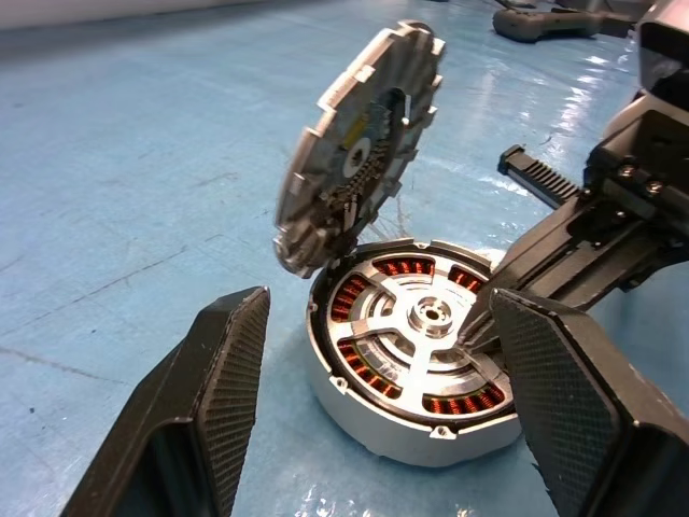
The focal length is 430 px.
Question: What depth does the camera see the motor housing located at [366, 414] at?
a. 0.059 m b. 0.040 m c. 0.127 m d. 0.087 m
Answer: c

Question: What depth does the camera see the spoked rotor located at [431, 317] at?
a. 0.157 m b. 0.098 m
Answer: a

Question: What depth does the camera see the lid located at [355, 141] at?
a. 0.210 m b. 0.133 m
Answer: b

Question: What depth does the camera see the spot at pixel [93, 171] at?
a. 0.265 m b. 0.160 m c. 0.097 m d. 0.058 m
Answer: a

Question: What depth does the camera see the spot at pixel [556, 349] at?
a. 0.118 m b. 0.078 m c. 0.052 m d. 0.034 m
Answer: b

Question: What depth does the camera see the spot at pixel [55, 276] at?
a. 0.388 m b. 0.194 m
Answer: b

